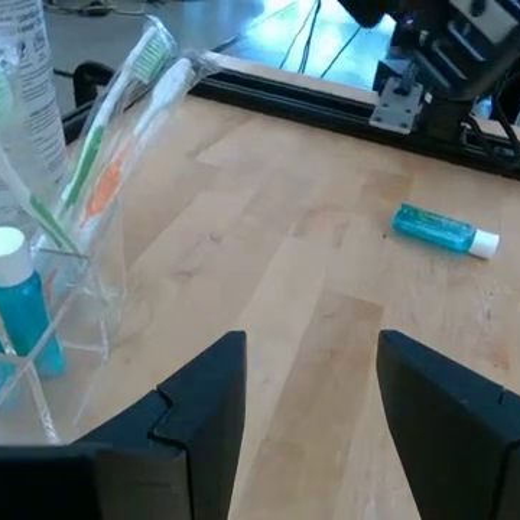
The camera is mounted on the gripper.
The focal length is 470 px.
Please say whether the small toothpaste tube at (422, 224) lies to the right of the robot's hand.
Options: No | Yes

Yes

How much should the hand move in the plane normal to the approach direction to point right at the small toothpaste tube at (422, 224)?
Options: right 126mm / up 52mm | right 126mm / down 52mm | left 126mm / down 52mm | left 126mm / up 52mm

right 126mm / down 52mm

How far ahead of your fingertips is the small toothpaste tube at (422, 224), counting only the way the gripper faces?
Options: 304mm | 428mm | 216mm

304mm

